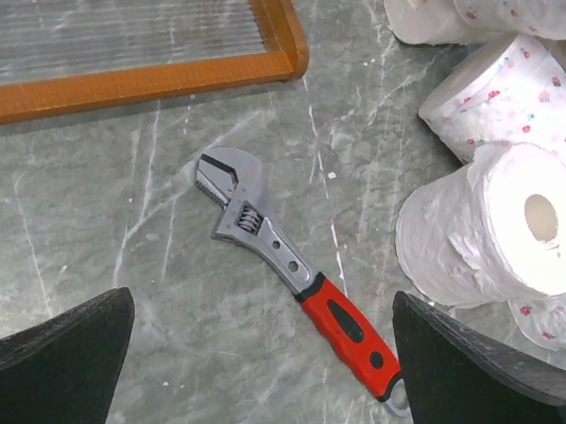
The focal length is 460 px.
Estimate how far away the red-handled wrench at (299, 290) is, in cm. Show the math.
Actual size: about 22.2 cm
Opposite edges: (204, 152), (371, 394)
Apparent size = sqrt((371 - 204)^2 + (394 - 152)^2) = 294 px
Distance from the camera = focal length * actual size / apparent size = 460 * 22.2 / 294 = 34.7 cm
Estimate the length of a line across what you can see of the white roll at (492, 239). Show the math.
Actual size: about 11.4 cm
Opposite edges: (482, 147), (500, 299)
Apparent size = sqrt((500 - 482)^2 + (299 - 147)^2) = 153 px
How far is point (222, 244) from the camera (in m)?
0.335
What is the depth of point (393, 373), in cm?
35.8
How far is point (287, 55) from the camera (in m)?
0.358
